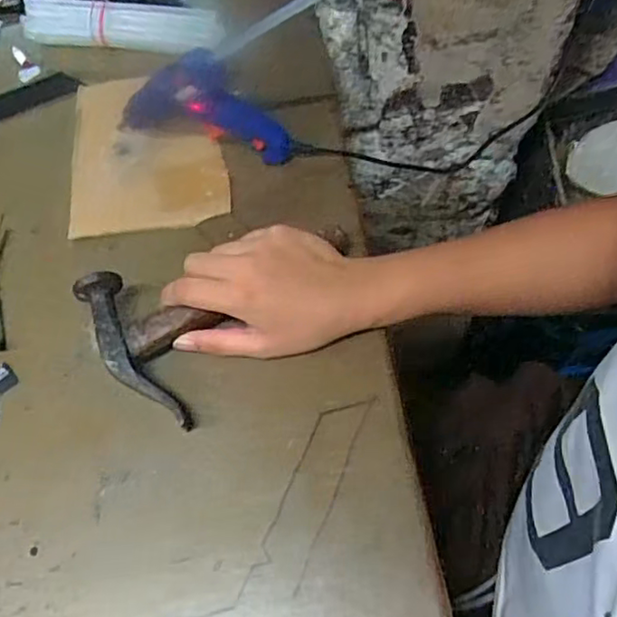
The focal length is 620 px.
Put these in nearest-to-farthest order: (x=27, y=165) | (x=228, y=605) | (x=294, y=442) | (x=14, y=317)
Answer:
(x=228, y=605), (x=294, y=442), (x=14, y=317), (x=27, y=165)

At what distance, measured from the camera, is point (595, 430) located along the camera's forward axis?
32.7 cm

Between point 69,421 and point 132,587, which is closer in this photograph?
point 132,587

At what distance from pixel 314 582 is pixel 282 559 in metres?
0.02

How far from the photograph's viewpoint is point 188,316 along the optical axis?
0.42 metres

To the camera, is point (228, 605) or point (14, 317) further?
point (14, 317)

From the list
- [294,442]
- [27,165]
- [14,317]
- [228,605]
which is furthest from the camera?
[27,165]

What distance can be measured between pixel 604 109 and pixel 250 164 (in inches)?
19.68

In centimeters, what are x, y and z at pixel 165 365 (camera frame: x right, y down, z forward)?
(-10.1, 4.0, 44.0)

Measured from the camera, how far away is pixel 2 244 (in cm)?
50.3

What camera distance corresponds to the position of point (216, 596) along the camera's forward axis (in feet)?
1.19

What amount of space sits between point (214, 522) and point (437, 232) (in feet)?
1.69

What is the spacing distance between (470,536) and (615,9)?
0.63 metres

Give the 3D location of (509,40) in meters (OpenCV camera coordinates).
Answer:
(0.174, -0.231, 0.542)

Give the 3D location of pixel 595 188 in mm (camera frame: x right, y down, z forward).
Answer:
(355, -148, 774)

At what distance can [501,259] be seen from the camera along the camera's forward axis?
431 mm

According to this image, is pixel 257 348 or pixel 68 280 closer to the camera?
pixel 257 348

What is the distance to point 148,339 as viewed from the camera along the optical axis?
419mm

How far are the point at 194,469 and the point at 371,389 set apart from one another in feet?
0.41

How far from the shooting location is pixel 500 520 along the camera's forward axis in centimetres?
49.2

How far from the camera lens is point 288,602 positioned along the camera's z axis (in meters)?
0.36

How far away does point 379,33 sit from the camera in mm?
553

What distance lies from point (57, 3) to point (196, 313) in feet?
1.20
